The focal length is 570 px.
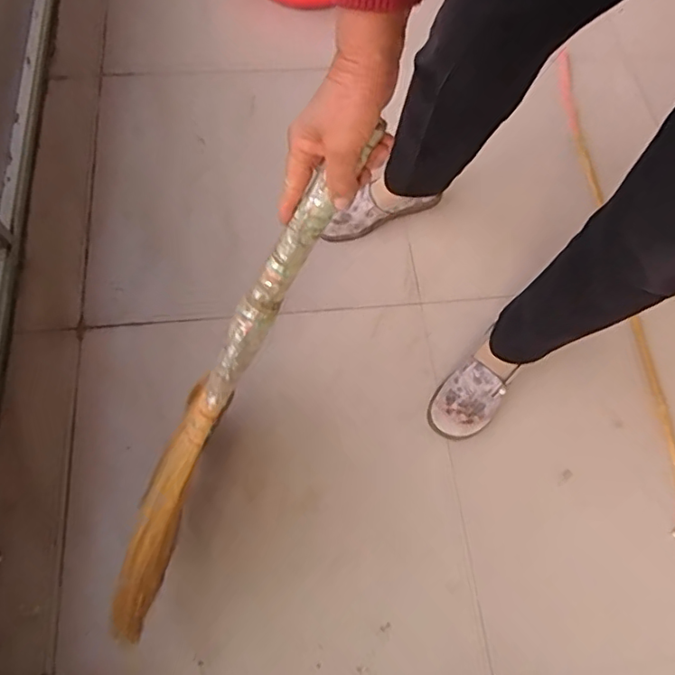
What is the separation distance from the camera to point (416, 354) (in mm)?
996

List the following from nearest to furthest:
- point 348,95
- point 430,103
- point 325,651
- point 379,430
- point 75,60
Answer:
point 348,95 → point 430,103 → point 325,651 → point 379,430 → point 75,60

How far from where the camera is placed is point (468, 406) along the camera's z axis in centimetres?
91.8

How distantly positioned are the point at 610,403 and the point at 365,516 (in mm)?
450

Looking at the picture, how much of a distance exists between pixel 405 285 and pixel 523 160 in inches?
13.28

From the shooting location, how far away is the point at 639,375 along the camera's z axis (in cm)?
96.9

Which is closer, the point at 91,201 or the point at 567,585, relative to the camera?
the point at 567,585

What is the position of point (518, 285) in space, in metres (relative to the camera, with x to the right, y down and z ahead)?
(0.325, -0.093, 1.034)

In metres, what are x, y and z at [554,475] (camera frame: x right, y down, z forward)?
(0.343, 0.218, 0.917)

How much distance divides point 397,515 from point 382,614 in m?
0.136

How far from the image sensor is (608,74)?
3.892 ft

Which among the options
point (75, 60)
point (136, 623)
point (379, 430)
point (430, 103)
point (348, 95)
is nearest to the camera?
point (348, 95)

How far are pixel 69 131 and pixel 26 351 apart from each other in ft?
1.618

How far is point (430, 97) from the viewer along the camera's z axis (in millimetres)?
712

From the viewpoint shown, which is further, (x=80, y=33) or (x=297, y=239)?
(x=80, y=33)

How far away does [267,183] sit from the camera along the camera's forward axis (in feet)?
3.654

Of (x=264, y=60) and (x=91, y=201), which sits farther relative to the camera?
(x=264, y=60)

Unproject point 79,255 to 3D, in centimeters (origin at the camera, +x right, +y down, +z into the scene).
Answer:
(-46.8, -14.9, 103.5)

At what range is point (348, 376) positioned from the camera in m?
0.974

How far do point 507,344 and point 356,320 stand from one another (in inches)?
10.44

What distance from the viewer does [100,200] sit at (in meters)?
1.092

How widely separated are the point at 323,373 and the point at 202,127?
0.592m

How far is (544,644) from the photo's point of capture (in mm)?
823
